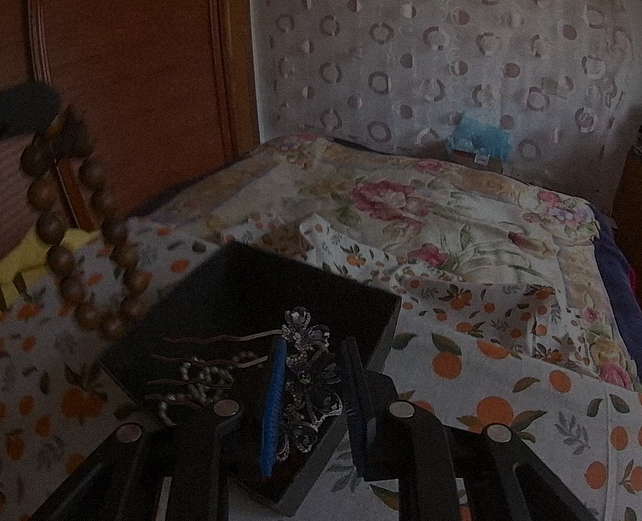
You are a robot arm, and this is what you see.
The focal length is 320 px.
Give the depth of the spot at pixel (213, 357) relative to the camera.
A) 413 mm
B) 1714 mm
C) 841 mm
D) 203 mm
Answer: D
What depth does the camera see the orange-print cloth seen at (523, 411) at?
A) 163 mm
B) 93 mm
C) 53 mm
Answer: A
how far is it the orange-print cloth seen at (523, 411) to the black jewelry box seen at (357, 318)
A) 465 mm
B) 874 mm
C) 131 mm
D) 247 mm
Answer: C
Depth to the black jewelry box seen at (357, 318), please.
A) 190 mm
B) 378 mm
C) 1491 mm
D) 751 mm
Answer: A
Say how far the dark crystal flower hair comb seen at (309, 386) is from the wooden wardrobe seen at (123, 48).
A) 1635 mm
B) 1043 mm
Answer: B
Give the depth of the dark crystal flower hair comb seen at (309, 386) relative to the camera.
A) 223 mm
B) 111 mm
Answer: B
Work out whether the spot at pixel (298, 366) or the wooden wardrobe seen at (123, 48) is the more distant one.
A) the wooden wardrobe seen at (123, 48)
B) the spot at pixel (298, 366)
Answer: A
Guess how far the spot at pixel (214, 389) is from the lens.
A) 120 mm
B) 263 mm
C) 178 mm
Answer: C
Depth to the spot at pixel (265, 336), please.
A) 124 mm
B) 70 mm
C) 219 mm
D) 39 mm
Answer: C
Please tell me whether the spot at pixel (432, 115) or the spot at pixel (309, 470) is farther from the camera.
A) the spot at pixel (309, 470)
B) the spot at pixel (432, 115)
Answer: B
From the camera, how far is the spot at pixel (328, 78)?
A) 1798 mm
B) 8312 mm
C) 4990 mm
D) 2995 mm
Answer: A
